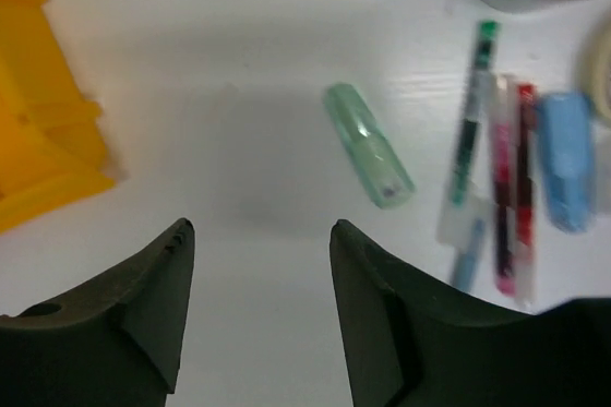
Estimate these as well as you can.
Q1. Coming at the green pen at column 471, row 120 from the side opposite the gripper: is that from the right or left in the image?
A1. Right

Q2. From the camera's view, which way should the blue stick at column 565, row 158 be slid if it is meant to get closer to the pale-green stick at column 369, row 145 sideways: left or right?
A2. Left

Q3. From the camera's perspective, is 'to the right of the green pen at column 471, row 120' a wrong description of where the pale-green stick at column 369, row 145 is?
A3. Yes

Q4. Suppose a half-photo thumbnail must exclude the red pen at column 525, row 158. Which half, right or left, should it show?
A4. Left

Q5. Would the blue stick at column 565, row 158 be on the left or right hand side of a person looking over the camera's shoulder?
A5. Right

